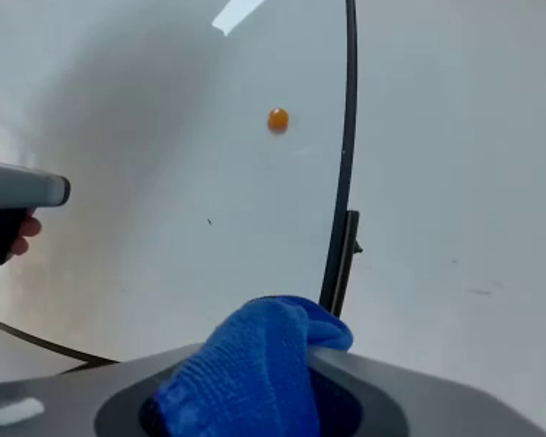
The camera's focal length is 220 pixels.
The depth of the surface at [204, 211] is 13 inches.
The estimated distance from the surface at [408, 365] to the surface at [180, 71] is 32 inches.
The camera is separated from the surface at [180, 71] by 13 inches.
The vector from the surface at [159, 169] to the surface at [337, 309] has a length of 15 inches.
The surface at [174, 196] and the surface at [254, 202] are 5 inches apart.
